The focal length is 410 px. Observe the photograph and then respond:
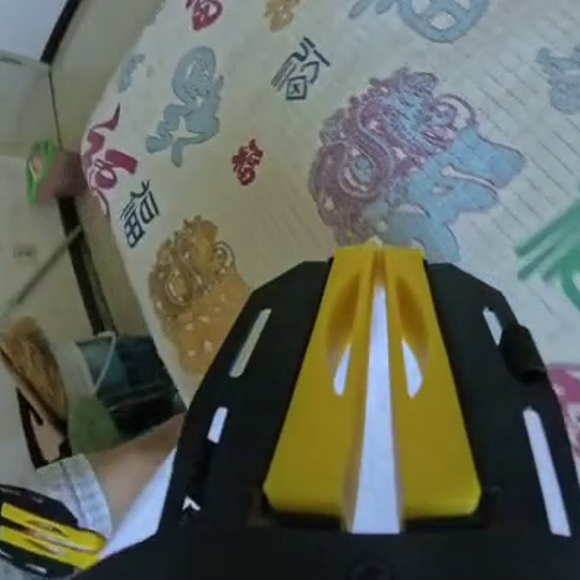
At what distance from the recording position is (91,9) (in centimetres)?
183.4

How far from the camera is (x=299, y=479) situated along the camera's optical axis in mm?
64

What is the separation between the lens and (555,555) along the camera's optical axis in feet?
0.135

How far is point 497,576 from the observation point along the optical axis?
42 mm

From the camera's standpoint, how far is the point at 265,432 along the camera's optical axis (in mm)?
73

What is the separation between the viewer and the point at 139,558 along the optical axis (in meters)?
0.052

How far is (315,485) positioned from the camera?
63 mm

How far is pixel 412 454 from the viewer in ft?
0.211

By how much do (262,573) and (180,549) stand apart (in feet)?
0.041

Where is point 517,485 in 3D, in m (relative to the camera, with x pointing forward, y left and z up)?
(0.055, -0.035, -0.032)

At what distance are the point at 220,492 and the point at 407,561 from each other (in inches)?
1.26

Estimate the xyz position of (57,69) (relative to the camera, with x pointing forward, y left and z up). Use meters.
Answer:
(2.054, 1.427, 1.232)

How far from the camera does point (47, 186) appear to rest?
1643 millimetres

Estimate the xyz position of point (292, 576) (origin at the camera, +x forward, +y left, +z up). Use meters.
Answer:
(0.048, 0.001, -0.038)
